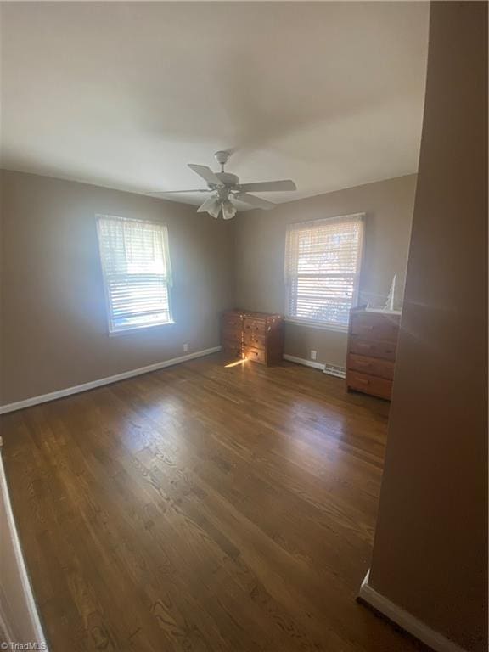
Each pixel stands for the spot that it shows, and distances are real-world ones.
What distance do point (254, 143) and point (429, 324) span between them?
1942 mm

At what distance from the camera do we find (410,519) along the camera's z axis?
3.25 ft

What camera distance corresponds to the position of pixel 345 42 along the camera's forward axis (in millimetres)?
1146

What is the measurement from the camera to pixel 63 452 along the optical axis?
2.12 metres

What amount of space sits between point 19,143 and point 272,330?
3.31 m

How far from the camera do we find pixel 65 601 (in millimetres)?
1158

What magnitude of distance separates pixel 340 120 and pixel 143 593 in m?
2.94

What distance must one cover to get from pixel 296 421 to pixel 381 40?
264 cm

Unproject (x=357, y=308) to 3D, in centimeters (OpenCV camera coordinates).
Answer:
(134, -21, 298)

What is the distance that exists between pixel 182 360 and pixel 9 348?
212 cm

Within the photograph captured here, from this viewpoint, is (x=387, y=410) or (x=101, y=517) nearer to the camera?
(x=101, y=517)

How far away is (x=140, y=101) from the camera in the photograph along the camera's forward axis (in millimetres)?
1524

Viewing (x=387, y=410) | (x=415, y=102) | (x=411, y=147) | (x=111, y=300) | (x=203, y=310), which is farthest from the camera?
(x=203, y=310)

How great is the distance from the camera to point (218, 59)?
124 cm

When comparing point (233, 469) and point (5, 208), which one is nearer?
point (233, 469)

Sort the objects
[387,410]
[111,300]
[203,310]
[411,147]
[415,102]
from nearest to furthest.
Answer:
[415,102]
[411,147]
[387,410]
[111,300]
[203,310]

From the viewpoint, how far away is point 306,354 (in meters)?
3.92

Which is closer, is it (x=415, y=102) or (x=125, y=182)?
(x=415, y=102)

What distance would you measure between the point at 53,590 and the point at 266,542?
1.06 meters

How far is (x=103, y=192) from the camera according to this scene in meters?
3.06

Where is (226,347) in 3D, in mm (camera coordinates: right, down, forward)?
(-328, 390, 4523)

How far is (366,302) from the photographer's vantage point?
3.24m

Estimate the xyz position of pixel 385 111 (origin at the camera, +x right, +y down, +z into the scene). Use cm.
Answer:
(91, -138, 162)
